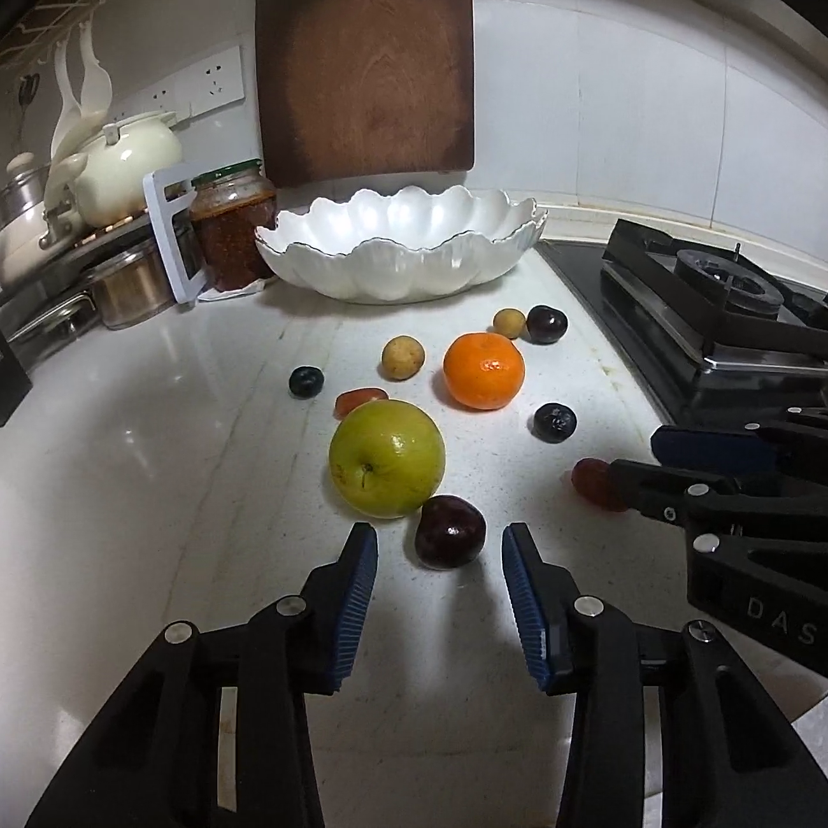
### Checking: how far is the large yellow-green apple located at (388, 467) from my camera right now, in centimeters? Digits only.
14.2

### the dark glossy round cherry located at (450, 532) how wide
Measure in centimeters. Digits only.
2.6

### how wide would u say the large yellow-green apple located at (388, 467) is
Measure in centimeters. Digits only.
4.6

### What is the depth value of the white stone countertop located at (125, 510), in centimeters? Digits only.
16.9

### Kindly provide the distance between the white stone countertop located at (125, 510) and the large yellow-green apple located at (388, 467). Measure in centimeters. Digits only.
16.7

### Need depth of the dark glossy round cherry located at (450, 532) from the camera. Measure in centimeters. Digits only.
14.0

